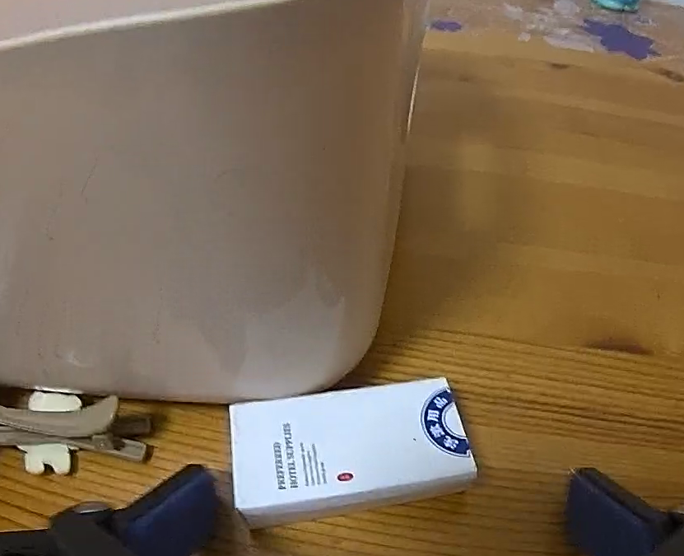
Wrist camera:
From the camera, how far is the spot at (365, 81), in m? 0.108 m
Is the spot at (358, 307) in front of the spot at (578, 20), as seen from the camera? yep
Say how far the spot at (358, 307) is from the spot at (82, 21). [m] 0.237 m
